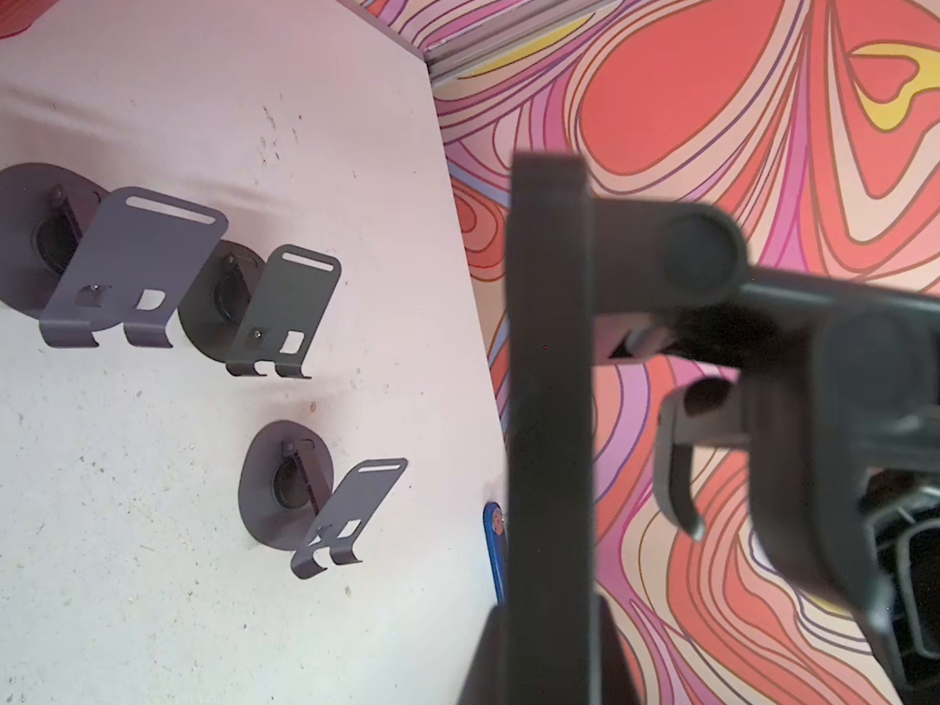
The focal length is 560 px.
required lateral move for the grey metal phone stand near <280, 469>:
Left.
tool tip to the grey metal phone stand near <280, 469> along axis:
24.7 cm.
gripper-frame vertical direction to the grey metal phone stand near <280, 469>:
Down.
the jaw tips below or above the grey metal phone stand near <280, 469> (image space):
Below.
